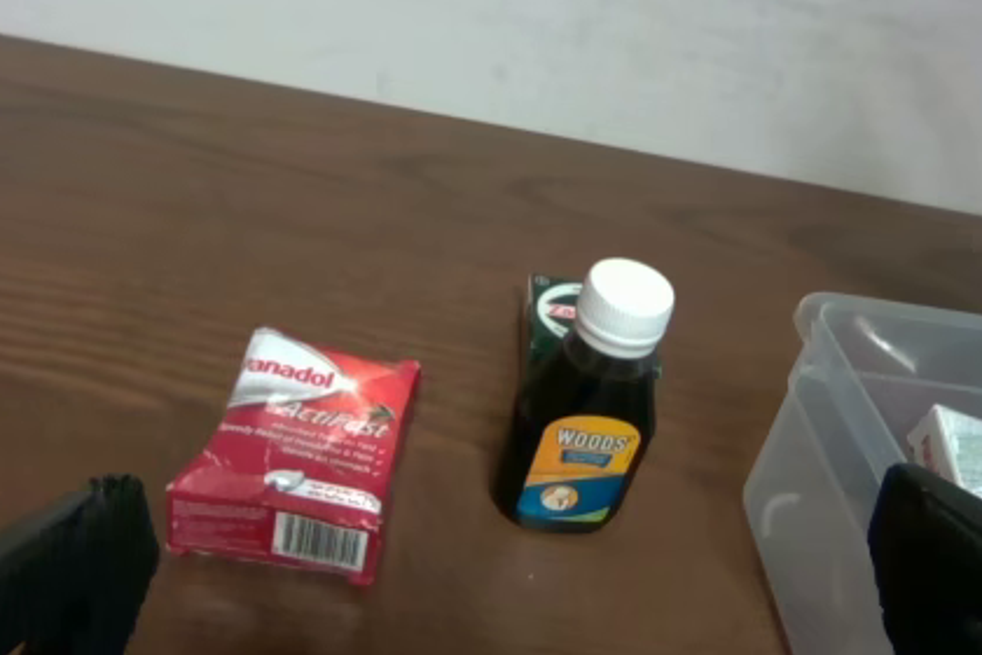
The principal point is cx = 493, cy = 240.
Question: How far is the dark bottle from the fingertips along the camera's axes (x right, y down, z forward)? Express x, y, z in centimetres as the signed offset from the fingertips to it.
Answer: (3.2, 2.1, 16.3)

